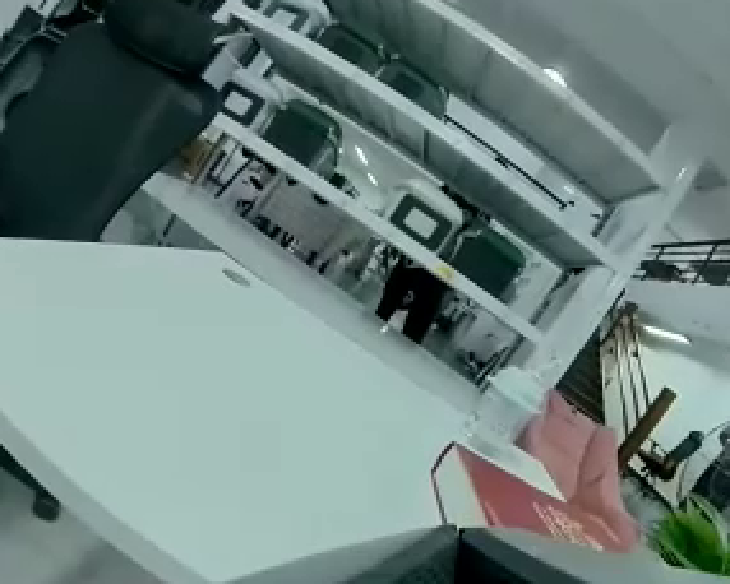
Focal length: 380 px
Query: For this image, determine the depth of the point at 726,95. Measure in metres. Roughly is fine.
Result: 1.54 metres
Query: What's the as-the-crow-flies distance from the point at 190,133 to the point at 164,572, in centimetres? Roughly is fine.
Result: 84 centimetres
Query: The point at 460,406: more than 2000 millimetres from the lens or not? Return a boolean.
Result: false
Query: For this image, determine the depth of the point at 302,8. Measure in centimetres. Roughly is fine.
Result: 155 centimetres
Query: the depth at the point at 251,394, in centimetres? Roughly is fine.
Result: 37 centimetres
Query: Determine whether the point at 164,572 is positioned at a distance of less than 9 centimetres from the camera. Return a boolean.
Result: false
